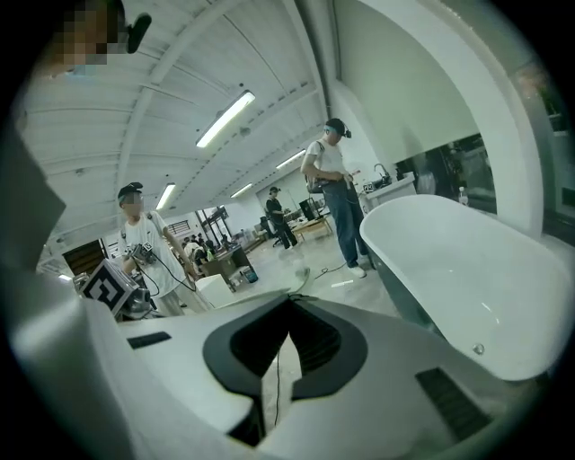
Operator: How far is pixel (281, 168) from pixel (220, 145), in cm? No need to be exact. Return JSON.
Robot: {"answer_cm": 235}
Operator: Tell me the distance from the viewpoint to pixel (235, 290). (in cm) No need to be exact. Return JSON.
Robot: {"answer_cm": 250}
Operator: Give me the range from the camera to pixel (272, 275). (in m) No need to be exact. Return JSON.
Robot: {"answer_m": 2.49}
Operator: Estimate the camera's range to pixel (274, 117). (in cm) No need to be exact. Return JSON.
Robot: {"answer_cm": 221}
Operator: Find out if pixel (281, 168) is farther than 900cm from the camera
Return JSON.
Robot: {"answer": false}
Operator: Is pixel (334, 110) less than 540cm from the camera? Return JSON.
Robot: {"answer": true}
